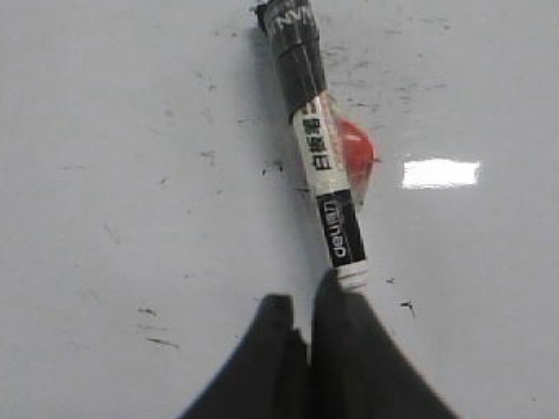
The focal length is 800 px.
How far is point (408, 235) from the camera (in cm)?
32.3
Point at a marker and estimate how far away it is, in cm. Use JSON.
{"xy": [286, 17], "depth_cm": 30.5}
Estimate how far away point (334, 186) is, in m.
0.30
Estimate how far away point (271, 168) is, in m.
0.33
